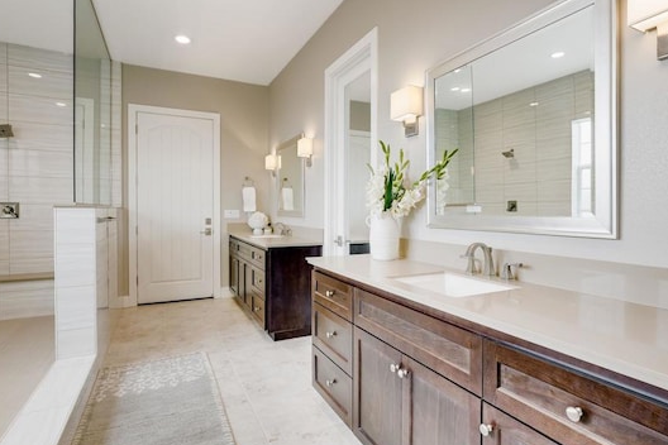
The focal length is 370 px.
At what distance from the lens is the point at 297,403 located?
226cm

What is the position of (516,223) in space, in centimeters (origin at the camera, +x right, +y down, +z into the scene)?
(78, 0, 152)

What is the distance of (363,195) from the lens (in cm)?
329

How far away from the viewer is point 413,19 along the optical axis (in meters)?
2.14

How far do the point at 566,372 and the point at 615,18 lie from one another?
1.13m

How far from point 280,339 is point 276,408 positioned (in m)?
1.10

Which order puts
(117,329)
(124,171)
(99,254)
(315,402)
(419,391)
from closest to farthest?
(419,391) < (315,402) < (99,254) < (117,329) < (124,171)

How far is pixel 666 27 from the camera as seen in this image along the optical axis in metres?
1.00

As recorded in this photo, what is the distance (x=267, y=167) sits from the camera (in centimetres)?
477

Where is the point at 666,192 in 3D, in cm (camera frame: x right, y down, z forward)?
(100, -9, 105)

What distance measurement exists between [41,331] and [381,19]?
3.98 m

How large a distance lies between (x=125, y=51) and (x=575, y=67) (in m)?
4.33

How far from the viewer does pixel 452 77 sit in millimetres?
1857

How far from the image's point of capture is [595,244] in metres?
1.24

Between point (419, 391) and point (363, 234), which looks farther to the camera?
point (363, 234)

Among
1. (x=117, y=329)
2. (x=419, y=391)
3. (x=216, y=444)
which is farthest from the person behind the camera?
(x=117, y=329)

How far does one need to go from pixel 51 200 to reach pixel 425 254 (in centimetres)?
418

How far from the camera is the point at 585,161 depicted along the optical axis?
126 centimetres

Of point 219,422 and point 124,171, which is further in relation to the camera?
point 124,171

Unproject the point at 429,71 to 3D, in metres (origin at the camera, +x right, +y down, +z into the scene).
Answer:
(0.54, -0.85, 1.99)

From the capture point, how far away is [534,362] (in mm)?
921

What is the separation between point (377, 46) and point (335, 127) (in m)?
0.88
